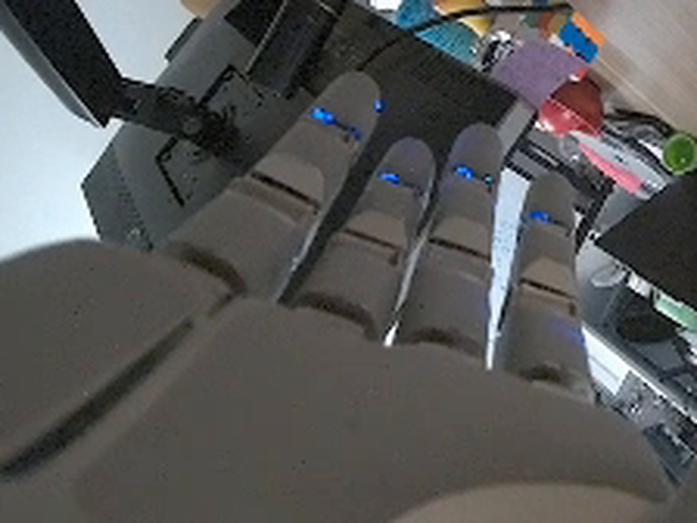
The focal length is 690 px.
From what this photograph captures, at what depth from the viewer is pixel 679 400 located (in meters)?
2.048

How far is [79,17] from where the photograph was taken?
0.604 m

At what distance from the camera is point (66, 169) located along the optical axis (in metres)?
2.143

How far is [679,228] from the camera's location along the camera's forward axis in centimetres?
91.7

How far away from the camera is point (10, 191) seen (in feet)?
6.993

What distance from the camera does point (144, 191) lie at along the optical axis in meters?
0.806
